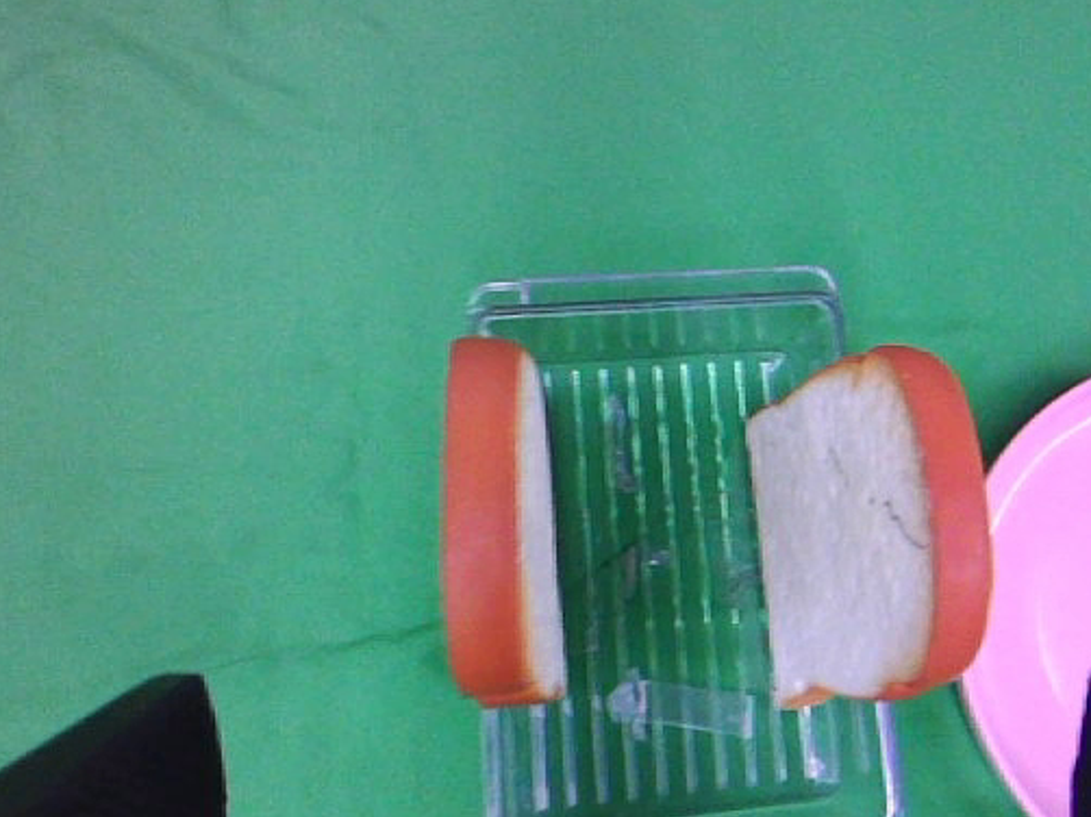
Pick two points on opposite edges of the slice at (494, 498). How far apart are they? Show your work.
Actual span ≈ 9.7 cm
Edges: (482, 338), (511, 702)
Apparent span = √((511 - 482)² + (702 - 338)²) = 365 px
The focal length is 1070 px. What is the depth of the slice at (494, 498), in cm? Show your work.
Distance = focal length · actual span / apparent span = 1070 · 9.7 / 365 = 28.4 cm
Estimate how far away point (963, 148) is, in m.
0.459
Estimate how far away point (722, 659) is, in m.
0.404
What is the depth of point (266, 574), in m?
0.391
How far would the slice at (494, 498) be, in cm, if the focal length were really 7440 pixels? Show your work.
Distance = focal length · actual span / apparent span = 7440 · 9.7 / 365 = 197.7 cm
